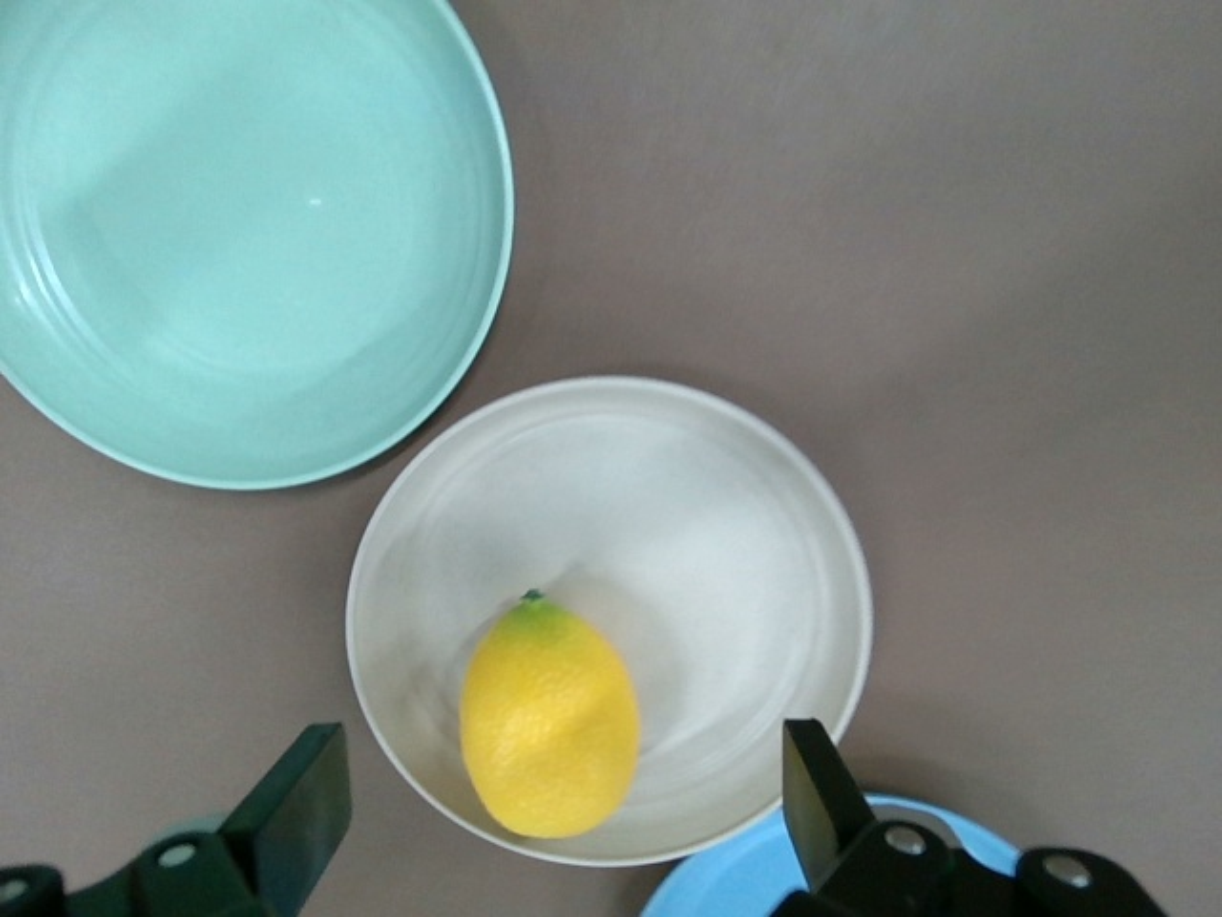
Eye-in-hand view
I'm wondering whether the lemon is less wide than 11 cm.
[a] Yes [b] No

a

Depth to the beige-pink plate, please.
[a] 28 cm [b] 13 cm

a

